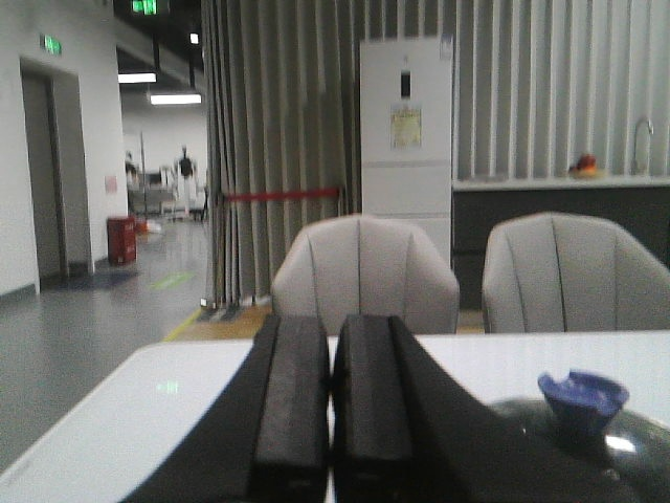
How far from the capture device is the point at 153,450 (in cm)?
53.8

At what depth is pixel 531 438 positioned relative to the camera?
0.074m

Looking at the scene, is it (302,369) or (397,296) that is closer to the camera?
(302,369)

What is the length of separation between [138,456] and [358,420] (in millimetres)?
529

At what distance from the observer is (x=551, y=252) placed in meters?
1.355

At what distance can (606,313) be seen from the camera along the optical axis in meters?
1.296

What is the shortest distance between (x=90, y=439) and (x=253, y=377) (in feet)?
1.839

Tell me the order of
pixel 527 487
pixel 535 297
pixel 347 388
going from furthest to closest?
1. pixel 535 297
2. pixel 347 388
3. pixel 527 487

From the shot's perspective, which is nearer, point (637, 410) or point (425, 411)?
point (425, 411)

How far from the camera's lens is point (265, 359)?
9.1 centimetres

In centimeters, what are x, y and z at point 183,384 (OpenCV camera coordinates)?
(-19.9, 20.4, 67.5)

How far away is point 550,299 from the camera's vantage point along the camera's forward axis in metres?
1.327

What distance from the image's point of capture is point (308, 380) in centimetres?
8.9

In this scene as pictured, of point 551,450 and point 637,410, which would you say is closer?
point 551,450

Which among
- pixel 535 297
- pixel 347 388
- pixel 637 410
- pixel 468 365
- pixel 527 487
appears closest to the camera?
pixel 527 487

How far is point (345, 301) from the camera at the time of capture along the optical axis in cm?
135.4

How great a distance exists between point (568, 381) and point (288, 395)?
35.9cm

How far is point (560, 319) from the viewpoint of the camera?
132.9 centimetres

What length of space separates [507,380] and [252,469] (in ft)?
2.313

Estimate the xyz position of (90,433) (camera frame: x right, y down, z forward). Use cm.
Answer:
(-26.5, 22.1, 55.9)

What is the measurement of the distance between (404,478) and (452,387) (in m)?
0.016

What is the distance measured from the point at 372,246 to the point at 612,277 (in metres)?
0.608

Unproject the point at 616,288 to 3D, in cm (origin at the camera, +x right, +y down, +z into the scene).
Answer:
(70.0, 15.1, 129.4)
